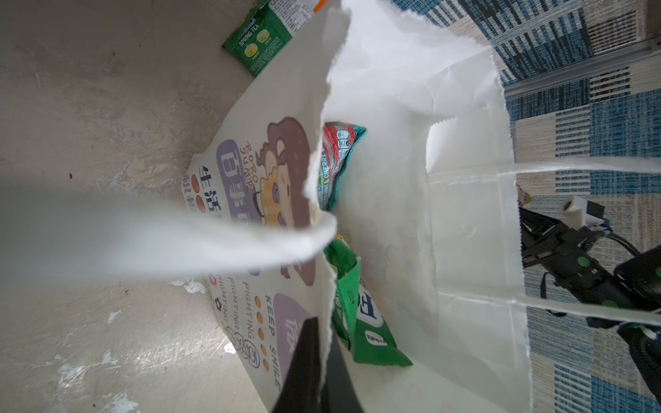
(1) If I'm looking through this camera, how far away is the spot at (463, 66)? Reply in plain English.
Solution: The distance from the camera to the spot at (463, 66) is 13 centimeters.
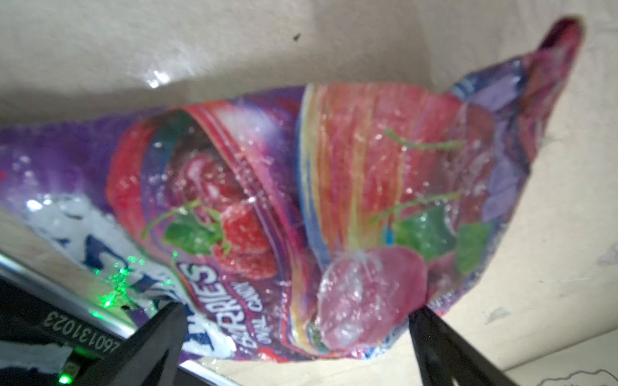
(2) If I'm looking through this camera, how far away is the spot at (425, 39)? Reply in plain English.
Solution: The distance from the camera to the spot at (425, 39) is 7 centimeters.
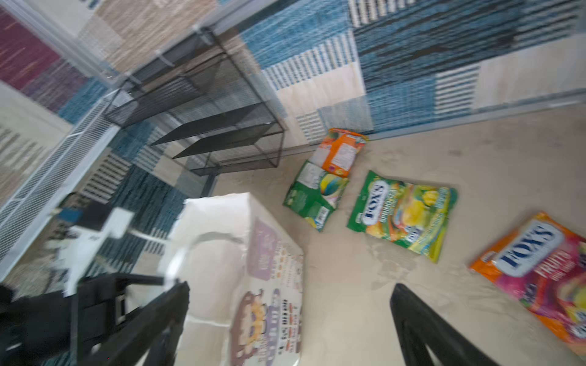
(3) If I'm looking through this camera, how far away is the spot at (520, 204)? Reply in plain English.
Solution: The distance from the camera to the spot at (520, 204) is 35 centimeters.
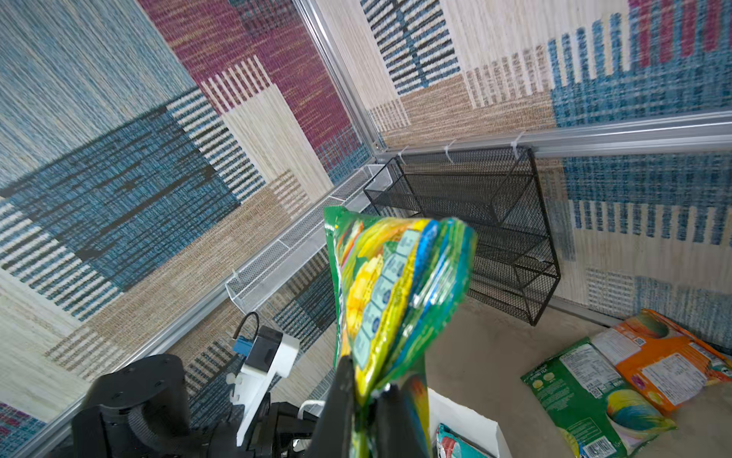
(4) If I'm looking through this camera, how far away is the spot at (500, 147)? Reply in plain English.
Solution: The distance from the camera to the spot at (500, 147) is 43 centimeters.
